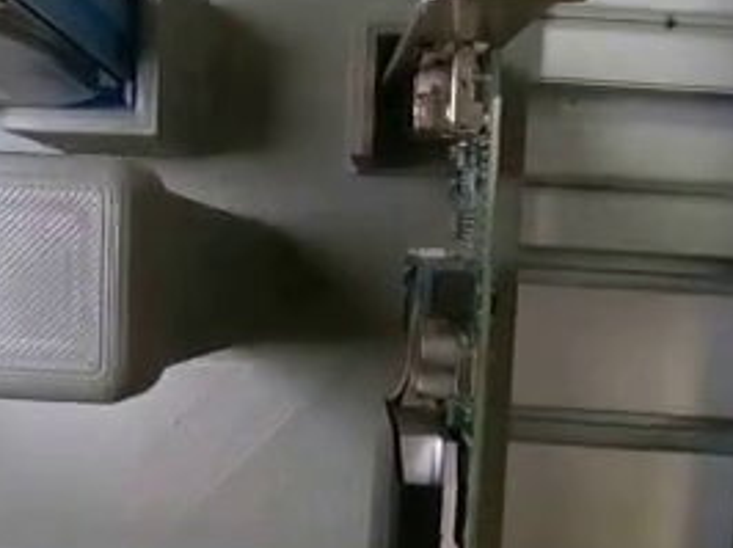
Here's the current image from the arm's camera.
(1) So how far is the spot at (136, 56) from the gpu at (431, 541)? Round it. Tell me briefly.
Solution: Around 5 inches, point to point.
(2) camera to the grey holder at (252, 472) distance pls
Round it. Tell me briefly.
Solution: 10 inches from the camera.
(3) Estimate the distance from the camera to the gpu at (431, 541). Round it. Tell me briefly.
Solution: That's 7 inches.
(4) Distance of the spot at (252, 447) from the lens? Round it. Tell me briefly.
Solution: Estimated at 10 inches.
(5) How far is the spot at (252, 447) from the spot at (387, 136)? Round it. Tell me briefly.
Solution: roughly 3 inches
